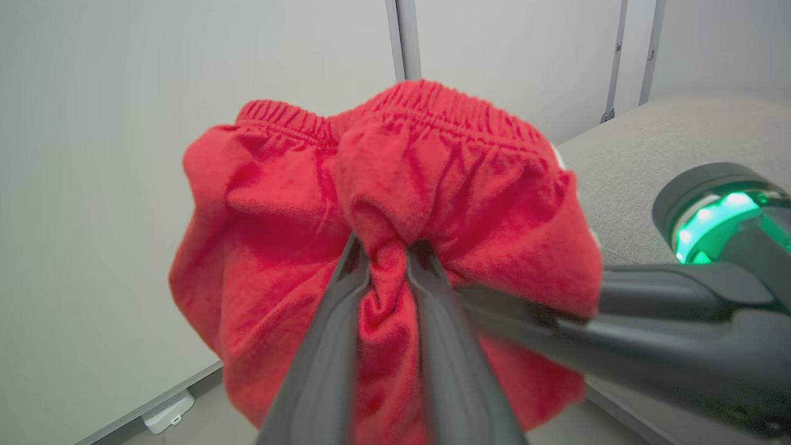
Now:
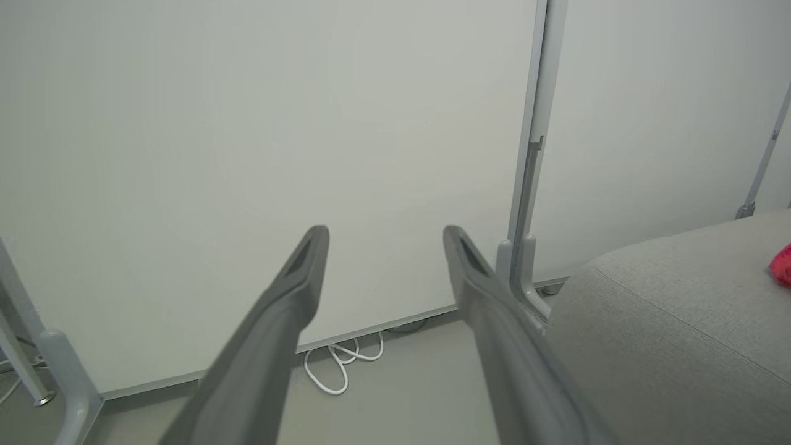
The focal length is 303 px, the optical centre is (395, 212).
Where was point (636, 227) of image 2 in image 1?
hidden
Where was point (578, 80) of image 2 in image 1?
[442, 24]
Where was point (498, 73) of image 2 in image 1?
[362, 29]
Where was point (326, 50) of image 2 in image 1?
[164, 31]
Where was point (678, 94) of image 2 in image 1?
[537, 25]
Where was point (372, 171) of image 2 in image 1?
hidden
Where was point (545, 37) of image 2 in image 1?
out of view
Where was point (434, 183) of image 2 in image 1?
hidden
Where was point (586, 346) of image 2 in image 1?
hidden
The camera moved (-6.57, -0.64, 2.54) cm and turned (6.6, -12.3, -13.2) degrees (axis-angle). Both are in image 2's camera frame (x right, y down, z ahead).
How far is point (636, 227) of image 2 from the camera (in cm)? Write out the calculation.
Same point in image 1: hidden, so can't triangulate
Depth ≈ 97.7 cm
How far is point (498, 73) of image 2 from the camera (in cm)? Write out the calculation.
Same point in image 1: (362, 29)
Lens distortion: small
With the camera's turn undone = (362, 29) rotated by (-6.6, 12.3, 13.2) degrees = (464, 76)
Disparity in x = 464 − 498 = -34 px
Pixels from centre = 464 − 395 = 69 px
Depth = (focal length × move right − pixels from centre × move ahead) / disparity = (303 × (-6.57) − 69 × 2.54) / (-34) = (-1990.71 − 175.26) / (-34) = -2165.97 / (-34) = 63.7 cm
